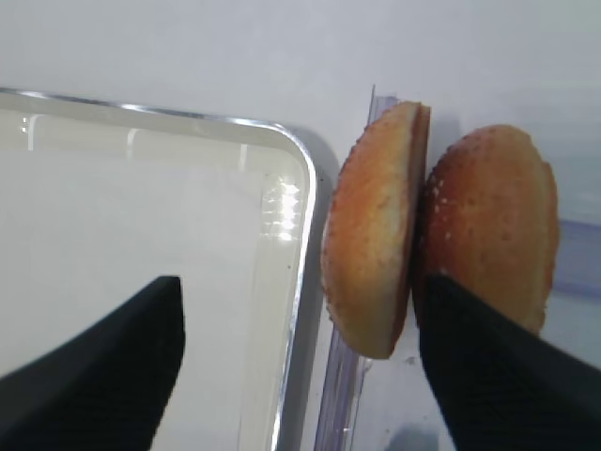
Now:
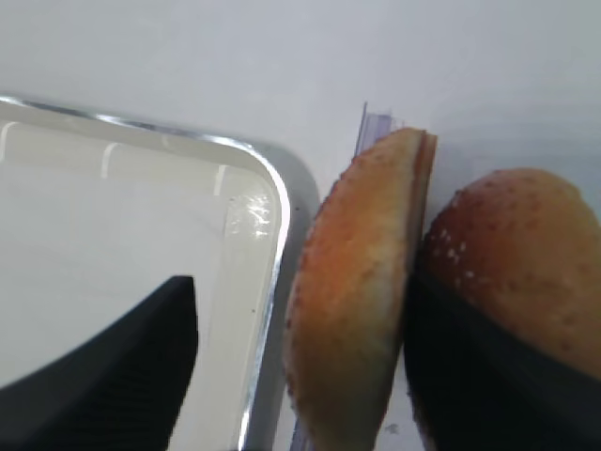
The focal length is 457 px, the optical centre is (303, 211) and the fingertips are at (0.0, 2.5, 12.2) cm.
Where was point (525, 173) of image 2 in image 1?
[492, 127]
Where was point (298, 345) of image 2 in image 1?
[333, 263]
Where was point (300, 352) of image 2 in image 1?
[336, 268]
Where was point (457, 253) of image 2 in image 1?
[438, 188]
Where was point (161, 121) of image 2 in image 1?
[192, 109]
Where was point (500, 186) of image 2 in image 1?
[472, 137]
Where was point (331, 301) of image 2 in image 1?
[356, 228]
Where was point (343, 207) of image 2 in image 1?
[360, 162]
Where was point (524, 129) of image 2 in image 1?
[502, 102]
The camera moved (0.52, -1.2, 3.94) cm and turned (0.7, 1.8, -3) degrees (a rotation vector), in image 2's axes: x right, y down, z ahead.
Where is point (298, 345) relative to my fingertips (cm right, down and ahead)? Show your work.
Match in image 1: (333, 263)
Lens distortion: small
Corrected for the turn = (333, 263) rotated by (-0.7, -1.8, 3) degrees = (316, 270)
Disparity in y = 270 - 345 = -75 px
Pixels from centre = 270 - 211 = 59 px
Depth = (focal length · move down - pixels from centre · move ahead) / disparity = (457 · (-1.2) - 59 · 3.94) / (-75) = (-548.4 - 232.46) / (-75) = -780.86 / (-75) = 10.4 cm
Right of the camera = (x - centre x) · depth / focal length = (298 - 303) · 10.4 / 457 = -0.1 cm
Down from the camera = (y - centre y) · depth / focal length = (345 - 211) · 10.4 / 457 = 3.0 cm
Offset = (right, down, depth) - fingertips = (-0.1, 3.0, 10.4) - (0.0, 2.5, 12.2) = (-0.1, 0.5, -1.8) cm
Would the fingertips close on that exact spot? yes
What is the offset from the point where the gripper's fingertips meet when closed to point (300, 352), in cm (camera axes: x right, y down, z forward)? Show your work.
Match in image 1: (336, 268)
Lens distortion: small
Corrected for the turn = (336, 268) rotated by (-0.7, -1.8, 3) degrees = (318, 275)
Disparity in y = 275 - 352 = -77 px
Pixels from centre = 275 - 211 = 64 px
Depth = (focal length · move down - pixels from centre · move ahead) / disparity = (457 · (-1.2) - 64 · 3.94) / (-77) = (-548.4 - 252.16) / (-77) = -800.56 / (-77) = 10.4 cm
Right of the camera = (x - centre x) · depth / focal length = (300 - 303) · 10.4 / 457 = -0.1 cm
Down from the camera = (y - centre y) · depth / focal length = (352 - 211) · 10.4 / 457 = 3.2 cm
Offset = (right, down, depth) - fingertips = (-0.1, 3.2, 10.4) - (0.0, 2.5, 12.2) = (-0.1, 0.7, -1.8) cm
Would the fingertips close on that exact spot? yes
